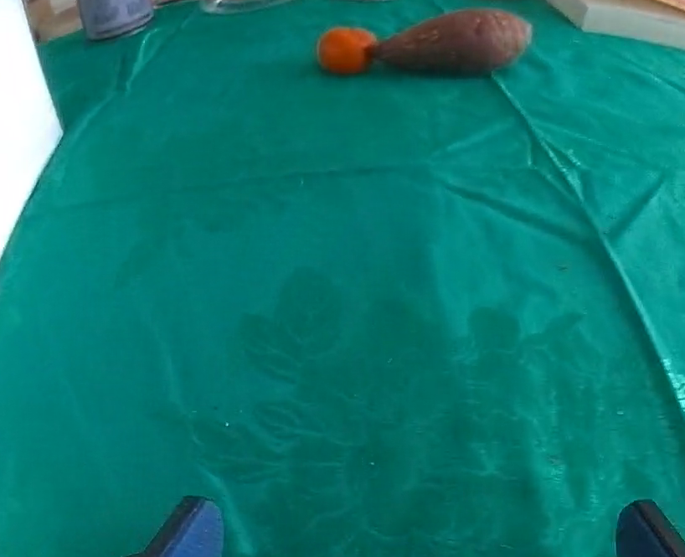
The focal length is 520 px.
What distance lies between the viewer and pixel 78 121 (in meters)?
0.279

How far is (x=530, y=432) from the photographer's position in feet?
0.441

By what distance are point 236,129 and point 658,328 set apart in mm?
208

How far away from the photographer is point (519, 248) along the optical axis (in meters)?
0.184

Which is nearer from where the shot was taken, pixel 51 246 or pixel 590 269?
pixel 590 269

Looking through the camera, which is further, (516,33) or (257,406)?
(516,33)

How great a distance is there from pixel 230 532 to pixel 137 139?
207 millimetres

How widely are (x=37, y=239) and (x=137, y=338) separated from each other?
9.1cm

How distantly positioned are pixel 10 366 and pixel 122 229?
7.3cm

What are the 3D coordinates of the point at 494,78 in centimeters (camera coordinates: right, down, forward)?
(8.4, -12.0, 28.0)

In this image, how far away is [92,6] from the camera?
1.158 ft

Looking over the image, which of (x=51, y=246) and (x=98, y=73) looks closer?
(x=51, y=246)

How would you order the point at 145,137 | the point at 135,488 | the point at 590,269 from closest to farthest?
the point at 135,488, the point at 590,269, the point at 145,137

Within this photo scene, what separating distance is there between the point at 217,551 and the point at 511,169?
0.619ft

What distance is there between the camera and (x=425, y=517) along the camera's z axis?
121mm

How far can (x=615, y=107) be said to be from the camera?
0.868 ft

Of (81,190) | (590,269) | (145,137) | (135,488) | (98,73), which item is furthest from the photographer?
(98,73)

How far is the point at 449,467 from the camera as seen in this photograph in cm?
12.9

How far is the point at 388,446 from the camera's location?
0.443 feet

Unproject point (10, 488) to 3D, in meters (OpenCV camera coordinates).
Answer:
(-0.108, 0.060, 0.130)

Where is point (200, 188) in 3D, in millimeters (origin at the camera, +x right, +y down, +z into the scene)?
(-62, -40, 218)

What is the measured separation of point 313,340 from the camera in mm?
161

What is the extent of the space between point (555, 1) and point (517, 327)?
0.379 meters
